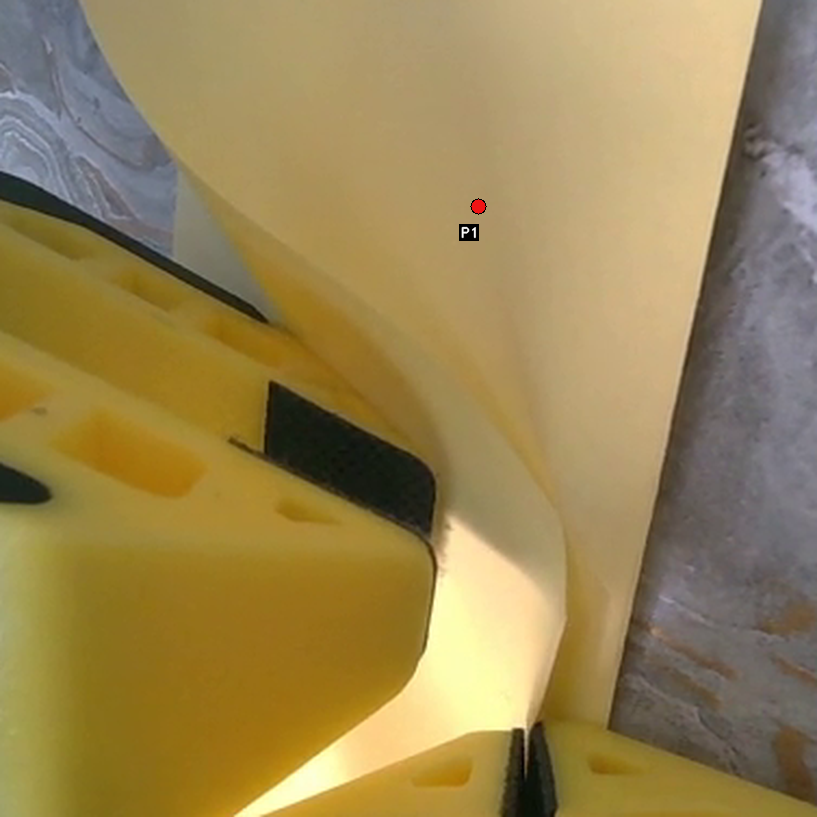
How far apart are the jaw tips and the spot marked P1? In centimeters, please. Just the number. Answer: 6.1
